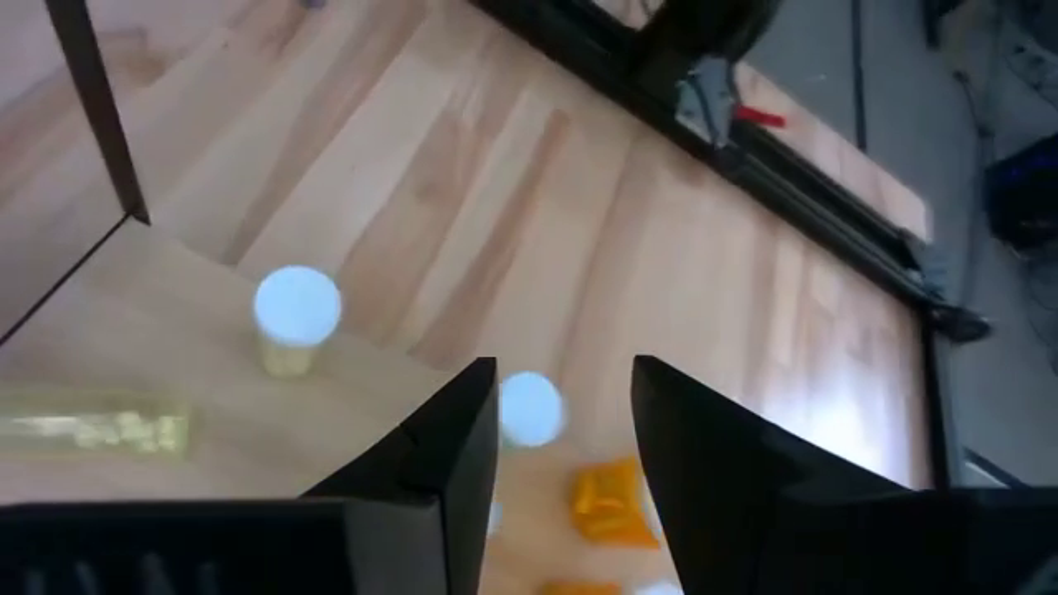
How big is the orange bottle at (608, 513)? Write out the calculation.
True size ≈ 3.7 cm
Edge pixels: (596, 463), (617, 545)
Size in pixels = √((617 − 596)² + (545 − 463)²) = 85 px
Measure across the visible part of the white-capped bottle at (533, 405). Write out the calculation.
True size ≈ 2.6 cm
Edge pixels: (533, 372), (533, 447)
Size in pixels = 447 − 372 = 75 px
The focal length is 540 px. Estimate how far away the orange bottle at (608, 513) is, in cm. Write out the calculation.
Distance from the camera = focal length × true size / size in pixels = 540 × 3.7 / 85 = 23.5 cm
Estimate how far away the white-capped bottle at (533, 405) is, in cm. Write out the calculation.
Distance from the camera = focal length × true size / size in pixels = 540 × 2.6 / 75 = 18.7 cm
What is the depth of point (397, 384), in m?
0.238
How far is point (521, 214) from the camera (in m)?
0.363
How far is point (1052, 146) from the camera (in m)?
2.511
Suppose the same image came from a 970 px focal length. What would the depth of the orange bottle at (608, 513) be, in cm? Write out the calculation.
Distance from the camera = focal length × true size / size in pixels = 970 × 3.7 / 85 = 42.2 cm
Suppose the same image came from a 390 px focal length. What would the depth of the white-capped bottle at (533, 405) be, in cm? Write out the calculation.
Distance from the camera = focal length × true size / size in pixels = 390 × 2.6 / 75 = 13.5 cm
